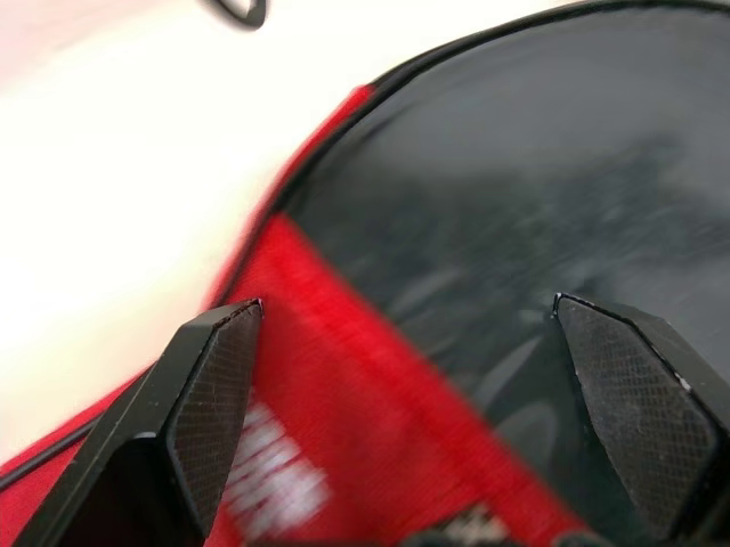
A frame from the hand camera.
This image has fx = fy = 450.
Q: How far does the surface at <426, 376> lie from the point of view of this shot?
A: 9.8 cm.
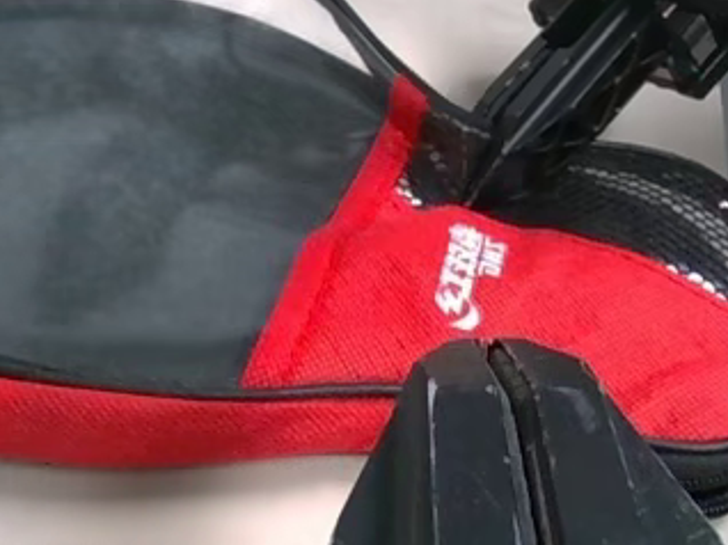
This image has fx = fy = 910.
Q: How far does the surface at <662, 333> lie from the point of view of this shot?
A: 20.5 cm.
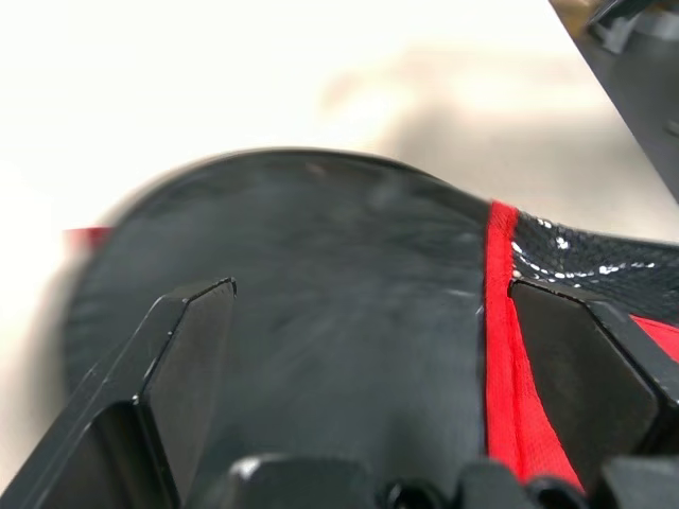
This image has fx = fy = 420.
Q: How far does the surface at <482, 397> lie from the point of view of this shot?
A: 13.5 cm.
